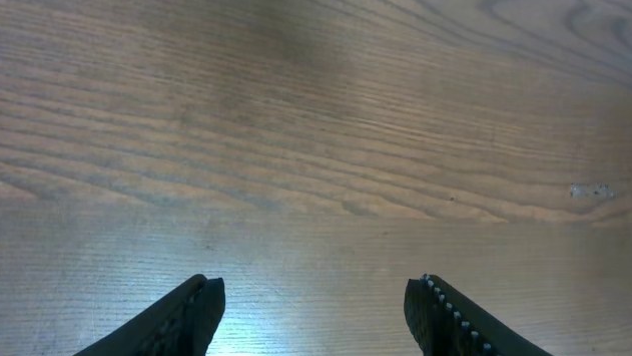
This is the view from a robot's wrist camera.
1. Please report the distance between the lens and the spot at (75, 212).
243 millimeters.
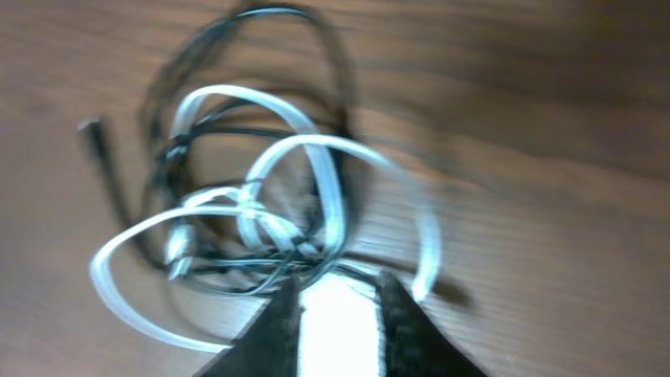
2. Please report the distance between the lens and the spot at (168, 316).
216 millimeters.
